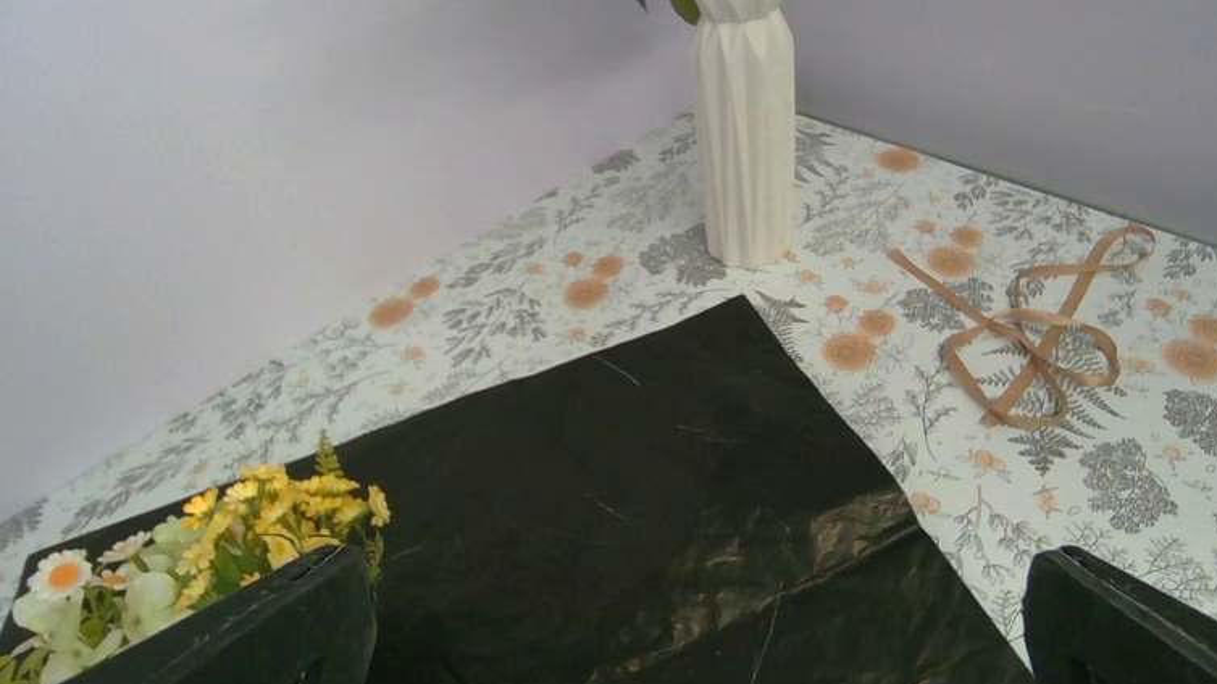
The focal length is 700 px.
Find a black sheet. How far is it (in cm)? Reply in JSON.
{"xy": [662, 558], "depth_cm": 43.6}
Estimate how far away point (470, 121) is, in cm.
66.0
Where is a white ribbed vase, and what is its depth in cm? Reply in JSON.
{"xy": [743, 39], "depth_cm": 49.6}
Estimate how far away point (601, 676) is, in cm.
38.9
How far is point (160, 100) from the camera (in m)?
0.475
